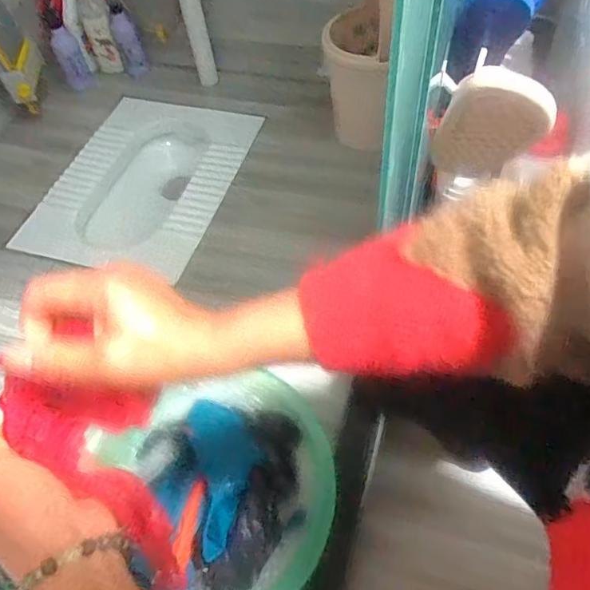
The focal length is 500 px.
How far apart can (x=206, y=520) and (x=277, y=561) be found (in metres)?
0.108

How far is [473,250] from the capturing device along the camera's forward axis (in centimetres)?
27.4

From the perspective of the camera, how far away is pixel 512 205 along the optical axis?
0.278 metres

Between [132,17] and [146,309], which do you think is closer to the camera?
[146,309]

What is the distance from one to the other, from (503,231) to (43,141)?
4.243ft

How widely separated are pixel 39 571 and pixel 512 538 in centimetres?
66.0

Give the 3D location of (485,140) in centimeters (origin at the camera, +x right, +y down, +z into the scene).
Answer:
(24.0, -19.5, 61.8)

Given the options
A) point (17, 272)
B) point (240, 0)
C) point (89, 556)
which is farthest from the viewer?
point (240, 0)

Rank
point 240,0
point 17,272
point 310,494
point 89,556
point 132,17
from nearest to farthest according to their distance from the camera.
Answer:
point 89,556, point 310,494, point 17,272, point 240,0, point 132,17

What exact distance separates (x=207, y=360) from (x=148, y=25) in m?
1.334

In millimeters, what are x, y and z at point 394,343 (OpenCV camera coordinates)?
(61, 29, 303)

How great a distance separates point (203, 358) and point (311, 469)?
468 millimetres

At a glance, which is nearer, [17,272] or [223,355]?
[223,355]

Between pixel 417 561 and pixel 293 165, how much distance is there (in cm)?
89.3

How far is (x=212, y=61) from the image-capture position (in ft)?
4.487

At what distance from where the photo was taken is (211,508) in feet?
2.115

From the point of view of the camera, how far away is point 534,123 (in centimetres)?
55.4

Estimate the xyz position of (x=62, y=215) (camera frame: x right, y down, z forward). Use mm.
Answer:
(-524, -179, 1125)

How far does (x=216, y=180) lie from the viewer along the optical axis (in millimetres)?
1216

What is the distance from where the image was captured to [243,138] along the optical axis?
1246 mm

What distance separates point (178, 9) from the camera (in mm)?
1247

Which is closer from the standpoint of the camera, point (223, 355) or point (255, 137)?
point (223, 355)

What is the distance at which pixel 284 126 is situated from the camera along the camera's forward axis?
1.212 metres
